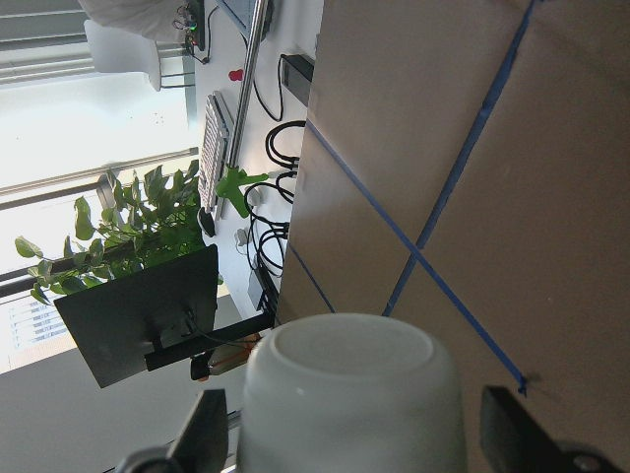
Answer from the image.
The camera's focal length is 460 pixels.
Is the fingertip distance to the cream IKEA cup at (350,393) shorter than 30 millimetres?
no
